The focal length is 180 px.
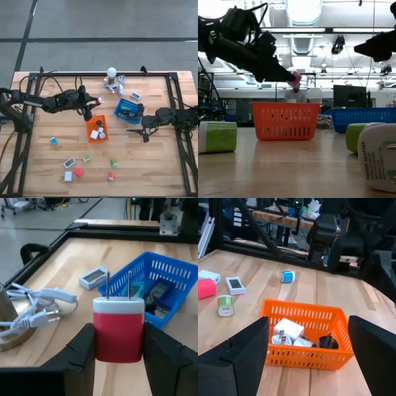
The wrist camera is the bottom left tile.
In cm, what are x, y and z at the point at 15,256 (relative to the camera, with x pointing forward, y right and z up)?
(244.9, -113.2, 54.9)

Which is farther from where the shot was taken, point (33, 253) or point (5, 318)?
point (33, 253)

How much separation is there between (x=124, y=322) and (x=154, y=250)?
424 mm

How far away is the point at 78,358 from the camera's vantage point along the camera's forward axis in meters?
0.06

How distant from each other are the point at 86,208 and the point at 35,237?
158.4cm

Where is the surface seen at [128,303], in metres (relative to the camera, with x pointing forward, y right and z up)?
(0.091, 0.015, -0.003)

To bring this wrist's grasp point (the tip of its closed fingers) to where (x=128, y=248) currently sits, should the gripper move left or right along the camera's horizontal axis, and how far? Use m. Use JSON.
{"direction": "right", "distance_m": 0.069}

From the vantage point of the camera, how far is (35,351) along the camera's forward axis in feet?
0.85

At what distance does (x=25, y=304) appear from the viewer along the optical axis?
311 millimetres

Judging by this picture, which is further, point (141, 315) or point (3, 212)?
point (3, 212)

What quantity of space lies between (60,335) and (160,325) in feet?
0.50

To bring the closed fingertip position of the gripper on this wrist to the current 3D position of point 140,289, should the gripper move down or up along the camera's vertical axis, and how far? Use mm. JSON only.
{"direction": "up", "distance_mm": 32}

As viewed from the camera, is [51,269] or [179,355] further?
[51,269]

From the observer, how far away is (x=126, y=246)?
0.50m

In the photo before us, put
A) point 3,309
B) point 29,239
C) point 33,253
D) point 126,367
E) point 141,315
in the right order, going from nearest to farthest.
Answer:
1. point 141,315
2. point 126,367
3. point 3,309
4. point 33,253
5. point 29,239

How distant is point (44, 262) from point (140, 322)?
16.25 inches

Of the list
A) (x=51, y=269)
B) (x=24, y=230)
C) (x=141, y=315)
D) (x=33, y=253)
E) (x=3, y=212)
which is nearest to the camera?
(x=141, y=315)

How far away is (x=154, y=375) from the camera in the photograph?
0.263ft

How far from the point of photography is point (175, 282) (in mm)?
329

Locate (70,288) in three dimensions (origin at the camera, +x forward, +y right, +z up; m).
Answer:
(0.371, -0.058, 0.018)

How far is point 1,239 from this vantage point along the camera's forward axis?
2959 mm

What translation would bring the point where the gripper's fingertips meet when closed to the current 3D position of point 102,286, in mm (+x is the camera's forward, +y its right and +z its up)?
(167, -7, 36)

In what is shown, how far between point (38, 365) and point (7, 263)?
2.40 metres

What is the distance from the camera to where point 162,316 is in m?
0.28

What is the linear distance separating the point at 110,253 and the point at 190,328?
0.29m

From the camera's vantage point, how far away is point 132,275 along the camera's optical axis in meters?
0.34

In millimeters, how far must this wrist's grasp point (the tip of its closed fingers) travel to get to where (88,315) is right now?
201
